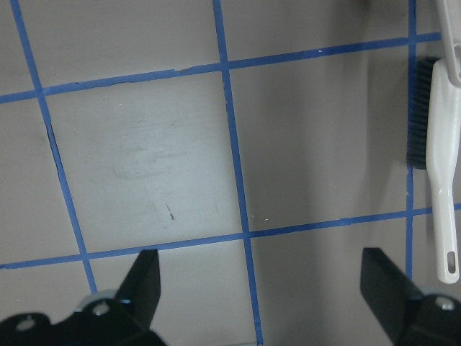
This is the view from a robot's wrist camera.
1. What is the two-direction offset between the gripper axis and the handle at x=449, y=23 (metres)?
right: 0.208, up: 0.152
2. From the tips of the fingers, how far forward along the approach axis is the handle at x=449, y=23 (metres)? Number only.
0.235
